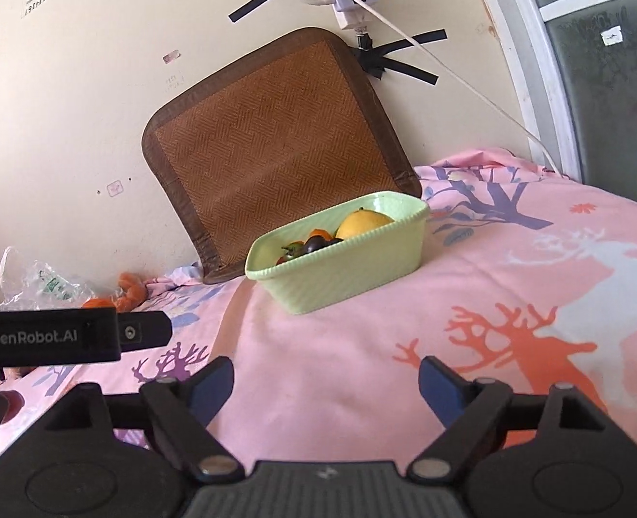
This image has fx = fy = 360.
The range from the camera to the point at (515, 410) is 7.9cm.
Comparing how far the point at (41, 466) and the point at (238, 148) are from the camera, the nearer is the point at (41, 466).
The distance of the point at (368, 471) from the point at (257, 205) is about 56.2cm.
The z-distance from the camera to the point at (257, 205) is 59.0cm.
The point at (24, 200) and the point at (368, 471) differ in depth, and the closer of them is the point at (368, 471).
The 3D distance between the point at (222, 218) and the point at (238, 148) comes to 12.2cm.
